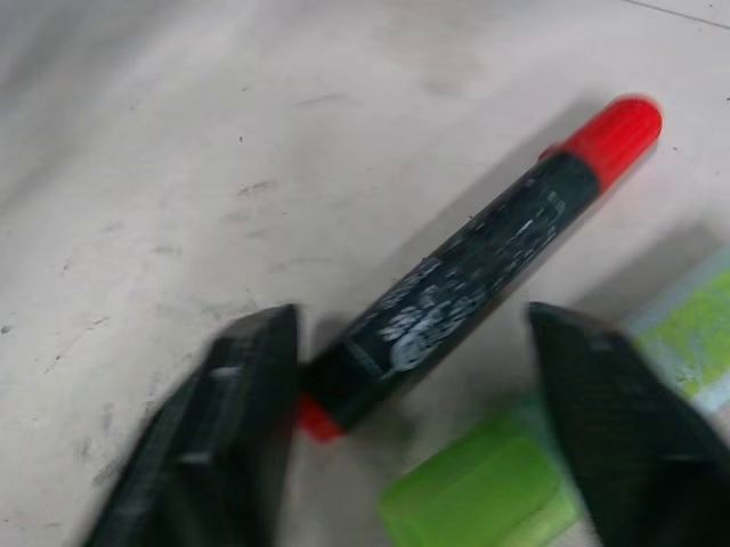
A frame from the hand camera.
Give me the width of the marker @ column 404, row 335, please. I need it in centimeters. 1.7 centimeters
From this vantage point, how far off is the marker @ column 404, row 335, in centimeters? 9.8 centimeters
